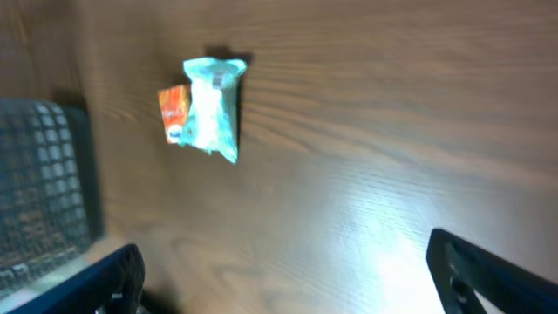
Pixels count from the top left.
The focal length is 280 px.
Camera-wise, the spot at pixel (x=84, y=73) or the spot at pixel (x=471, y=80), which is closer?
A: the spot at pixel (x=471, y=80)
B: the spot at pixel (x=84, y=73)
A
Order the spot at pixel (x=340, y=107) and the spot at pixel (x=55, y=208) by distance to the camera: which is closest?
A: the spot at pixel (x=55, y=208)
B: the spot at pixel (x=340, y=107)
B
closest to cam between the spot at pixel (x=432, y=210) and the spot at pixel (x=49, y=186)?
A: the spot at pixel (x=49, y=186)
B: the spot at pixel (x=432, y=210)
B
distance from camera to the spot at pixel (x=241, y=255)?
A: 40.0 centimetres
B: 71.4 centimetres
A
Could you tell me how far apart the spot at pixel (x=55, y=208) and the spot at pixel (x=340, y=107) really are?
A: 28.4 centimetres
B: 61.9 centimetres
B
